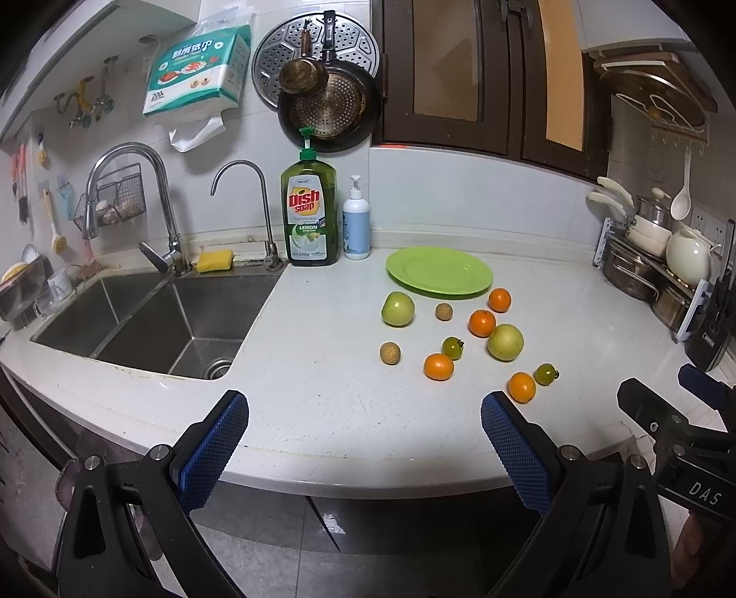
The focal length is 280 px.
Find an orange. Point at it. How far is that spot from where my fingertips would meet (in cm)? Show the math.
Where the fingertips would meet: at (364, 385), depth ≈ 13.1 cm
Orange: at (438, 366), depth ≈ 32.0 cm
Ahead = object depth − fingertip depth = 32.0 − 13.1 = 18.9 cm
Right of the fingertips ≈ 8.6 cm
Down from the fingertips ≈ 2.9 cm
Total distance = √(ahead² + right² + down²) = √(18.9² + 8.6² + 2.9²) = 21.0 cm
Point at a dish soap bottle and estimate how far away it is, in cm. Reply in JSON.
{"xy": [307, 181], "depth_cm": 49.5}
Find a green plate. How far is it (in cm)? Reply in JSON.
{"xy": [440, 271], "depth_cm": 57.6}
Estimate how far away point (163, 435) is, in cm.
24.0
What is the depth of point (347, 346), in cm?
38.4
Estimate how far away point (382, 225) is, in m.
0.675
